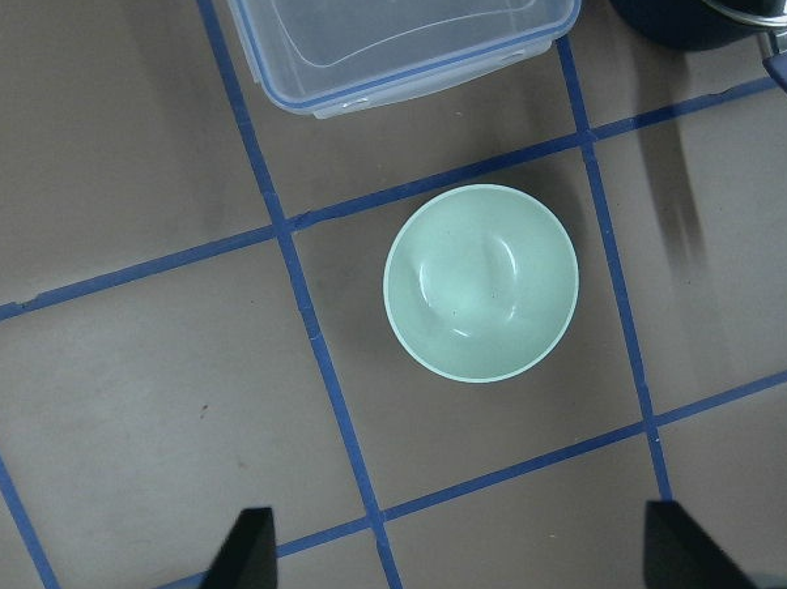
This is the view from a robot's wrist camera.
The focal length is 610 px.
Prompt: How far does the arm still need to advance before the fingertips are even with the green bowl at pixel x=481, y=272? (Unit: centimetres) Leave out the unit.
Response: 30.5

Prompt: Estimate the left/right move needed to align the gripper with the green bowl at pixel x=481, y=272. (Unit: centimetres)
Response: 4.1 to the right

